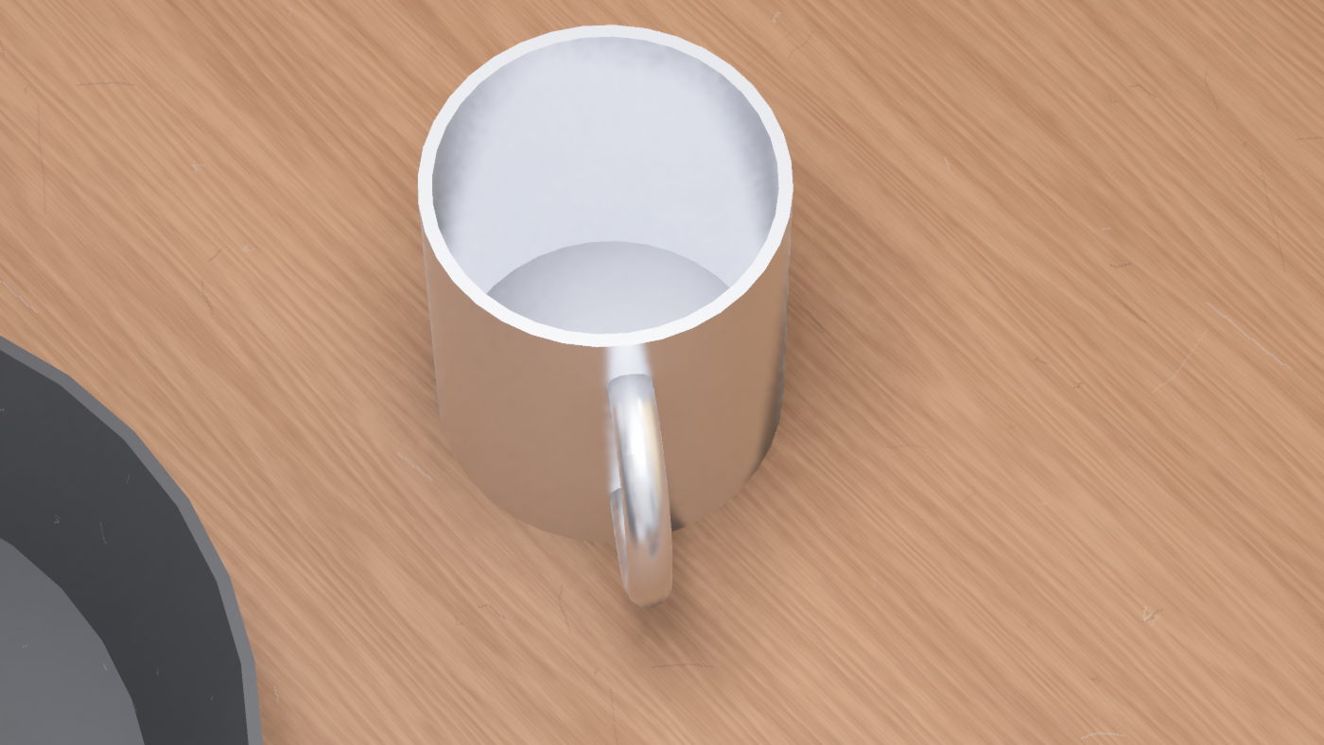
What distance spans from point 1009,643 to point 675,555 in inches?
3.08

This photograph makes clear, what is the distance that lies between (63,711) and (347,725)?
0.063 meters

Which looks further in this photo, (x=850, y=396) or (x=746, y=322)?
(x=850, y=396)

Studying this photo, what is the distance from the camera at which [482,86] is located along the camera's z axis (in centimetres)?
94.7

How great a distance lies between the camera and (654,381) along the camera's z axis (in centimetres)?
93.0

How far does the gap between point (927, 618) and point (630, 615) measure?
0.067 metres

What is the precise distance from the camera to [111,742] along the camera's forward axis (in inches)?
38.00

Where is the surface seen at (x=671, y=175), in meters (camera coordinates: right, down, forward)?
(0.002, -0.045, 0.997)

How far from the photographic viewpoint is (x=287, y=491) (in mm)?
1001

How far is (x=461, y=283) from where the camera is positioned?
0.921m

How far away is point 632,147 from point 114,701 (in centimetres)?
17.0

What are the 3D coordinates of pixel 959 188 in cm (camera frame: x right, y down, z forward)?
(7.1, -4.4, 104.0)

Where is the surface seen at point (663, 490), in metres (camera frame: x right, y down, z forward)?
(0.000, 0.025, 0.918)

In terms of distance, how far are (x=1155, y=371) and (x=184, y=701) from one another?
23.9 centimetres

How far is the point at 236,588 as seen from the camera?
99.0 centimetres

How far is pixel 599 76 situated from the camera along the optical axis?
965 millimetres

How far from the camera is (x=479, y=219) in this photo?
0.991 m

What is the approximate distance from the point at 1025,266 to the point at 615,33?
13.3 cm

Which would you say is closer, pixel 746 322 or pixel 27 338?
pixel 746 322

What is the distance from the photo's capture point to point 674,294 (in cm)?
102.1
